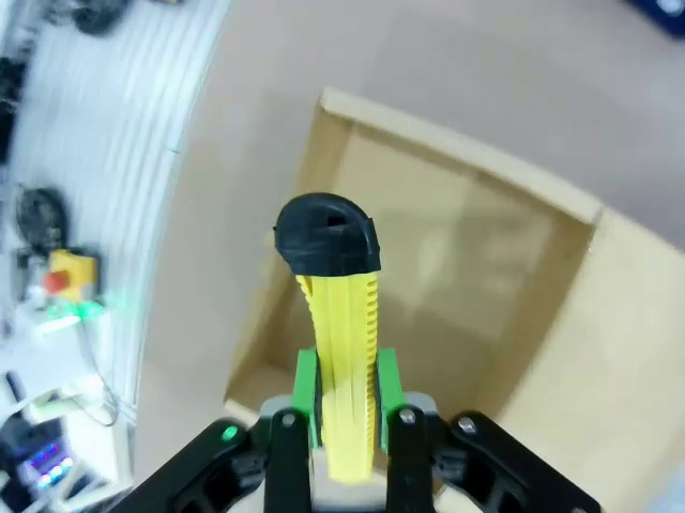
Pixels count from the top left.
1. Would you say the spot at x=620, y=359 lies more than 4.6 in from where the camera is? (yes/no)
Yes
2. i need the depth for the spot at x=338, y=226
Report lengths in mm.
It's about 117 mm away.
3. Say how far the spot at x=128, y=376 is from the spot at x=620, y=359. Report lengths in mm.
Somewhere around 705 mm.
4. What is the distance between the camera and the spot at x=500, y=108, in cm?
Its depth is about 27.1 cm.
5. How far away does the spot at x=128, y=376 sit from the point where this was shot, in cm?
Roughly 60.2 cm from the viewpoint.
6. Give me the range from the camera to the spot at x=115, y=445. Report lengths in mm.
It's about 772 mm away.
